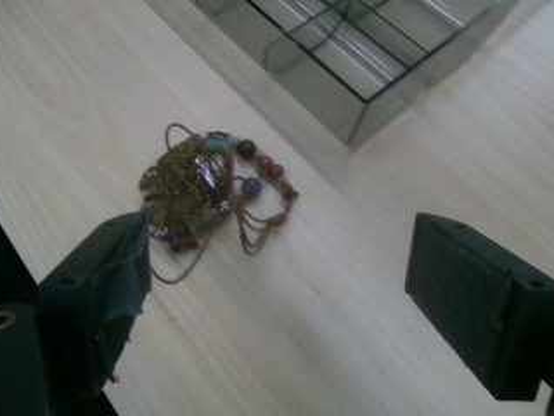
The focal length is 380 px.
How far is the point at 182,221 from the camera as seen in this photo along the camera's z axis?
0.528 ft

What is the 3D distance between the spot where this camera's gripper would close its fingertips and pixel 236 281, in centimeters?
6.4

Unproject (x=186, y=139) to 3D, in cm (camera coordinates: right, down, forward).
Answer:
(-4.5, -3.4, 18.3)

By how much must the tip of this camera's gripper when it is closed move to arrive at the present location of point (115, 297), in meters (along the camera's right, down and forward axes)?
(-0.030, 0.011, -0.042)

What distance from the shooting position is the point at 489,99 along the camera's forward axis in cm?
21.6

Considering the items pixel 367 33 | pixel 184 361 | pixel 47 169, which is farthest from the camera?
pixel 367 33

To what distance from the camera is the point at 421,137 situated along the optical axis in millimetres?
204

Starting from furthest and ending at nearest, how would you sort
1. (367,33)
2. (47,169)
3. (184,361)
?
(367,33) > (47,169) > (184,361)

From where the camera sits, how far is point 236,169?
0.618 feet

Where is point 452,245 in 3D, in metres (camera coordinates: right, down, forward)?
(0.036, 0.008, 0.082)

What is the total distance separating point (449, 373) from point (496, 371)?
10.2 centimetres

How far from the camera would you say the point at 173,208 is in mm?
163

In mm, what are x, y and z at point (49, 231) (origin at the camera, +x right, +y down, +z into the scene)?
(-108, 11, 169)

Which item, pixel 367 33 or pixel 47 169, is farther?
pixel 367 33

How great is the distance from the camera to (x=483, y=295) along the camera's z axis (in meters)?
0.074

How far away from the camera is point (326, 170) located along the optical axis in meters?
0.192

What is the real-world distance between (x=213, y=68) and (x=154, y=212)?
0.311 ft

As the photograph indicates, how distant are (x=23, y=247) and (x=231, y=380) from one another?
0.372ft

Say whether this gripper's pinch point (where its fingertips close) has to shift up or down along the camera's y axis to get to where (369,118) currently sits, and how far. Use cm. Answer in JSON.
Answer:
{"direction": "up", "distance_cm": 4.6}

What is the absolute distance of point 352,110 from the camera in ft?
0.537

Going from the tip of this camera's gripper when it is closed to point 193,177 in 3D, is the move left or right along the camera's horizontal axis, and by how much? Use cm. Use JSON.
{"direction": "left", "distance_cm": 3.7}

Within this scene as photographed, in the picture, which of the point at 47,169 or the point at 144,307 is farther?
the point at 47,169

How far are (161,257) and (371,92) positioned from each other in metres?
0.140

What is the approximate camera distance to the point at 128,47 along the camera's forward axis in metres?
0.214

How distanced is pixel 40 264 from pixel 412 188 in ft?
0.593
